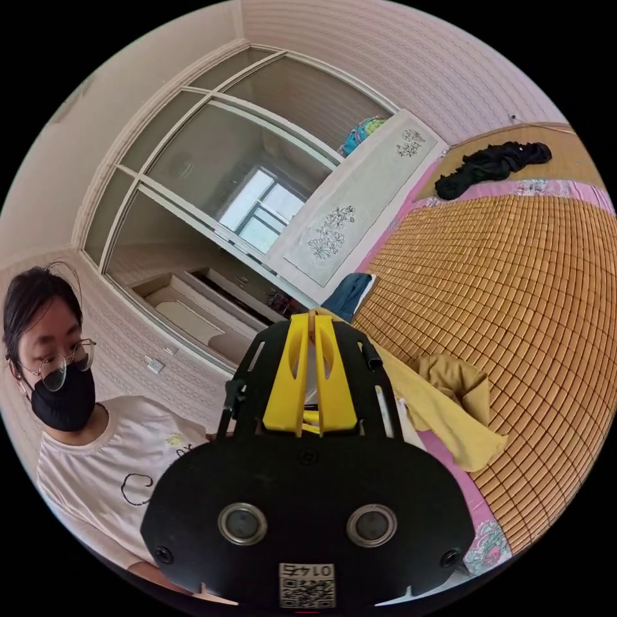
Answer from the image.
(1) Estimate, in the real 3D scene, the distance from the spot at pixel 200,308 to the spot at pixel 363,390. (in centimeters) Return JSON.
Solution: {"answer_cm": 257}
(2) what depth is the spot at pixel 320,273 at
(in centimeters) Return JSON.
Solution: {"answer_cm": 108}
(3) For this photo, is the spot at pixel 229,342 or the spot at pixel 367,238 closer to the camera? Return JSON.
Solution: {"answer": "spot at pixel 367,238"}
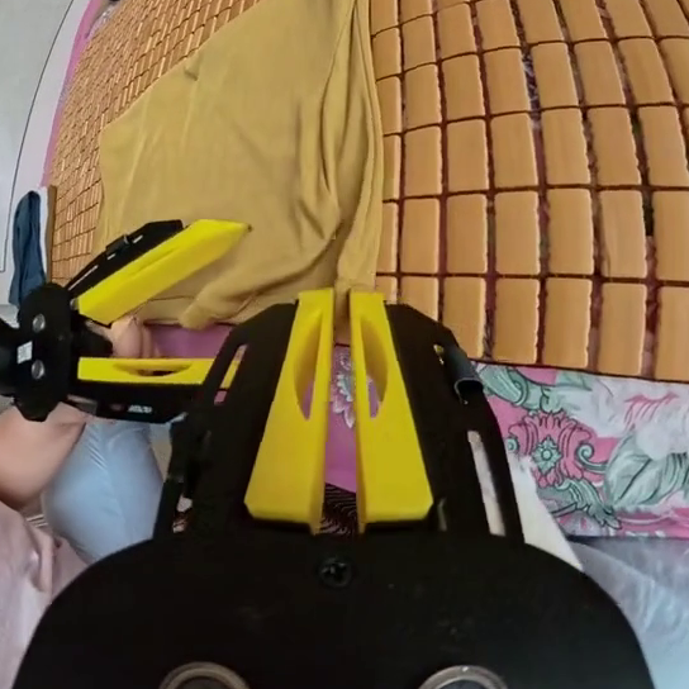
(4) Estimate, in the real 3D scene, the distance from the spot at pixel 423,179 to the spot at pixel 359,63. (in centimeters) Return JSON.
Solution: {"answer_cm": 8}
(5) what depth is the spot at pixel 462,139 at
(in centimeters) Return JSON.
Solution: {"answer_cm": 14}
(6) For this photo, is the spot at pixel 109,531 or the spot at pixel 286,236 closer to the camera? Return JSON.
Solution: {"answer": "spot at pixel 286,236"}
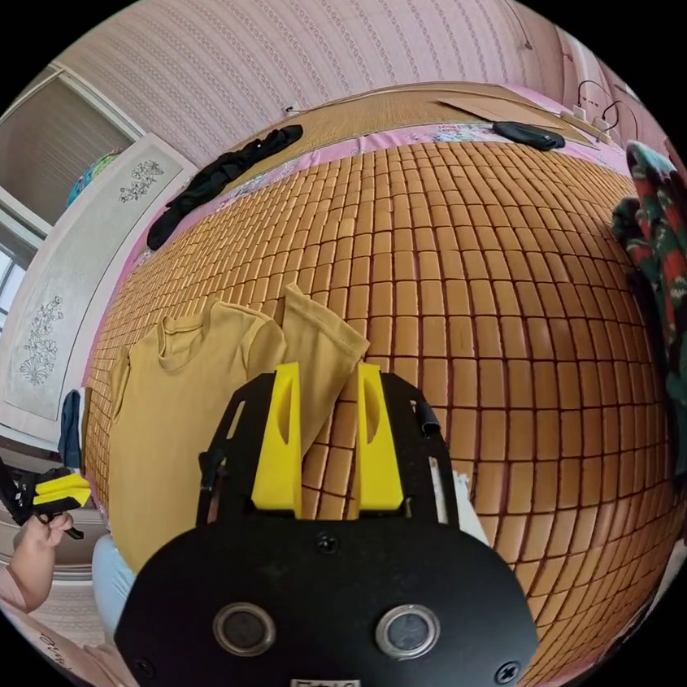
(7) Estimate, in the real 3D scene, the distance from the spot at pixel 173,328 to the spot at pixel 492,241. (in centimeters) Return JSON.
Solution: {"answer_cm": 46}
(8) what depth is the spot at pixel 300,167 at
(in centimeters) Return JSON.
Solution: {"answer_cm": 41}
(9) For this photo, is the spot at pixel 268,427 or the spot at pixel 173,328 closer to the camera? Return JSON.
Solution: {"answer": "spot at pixel 268,427"}
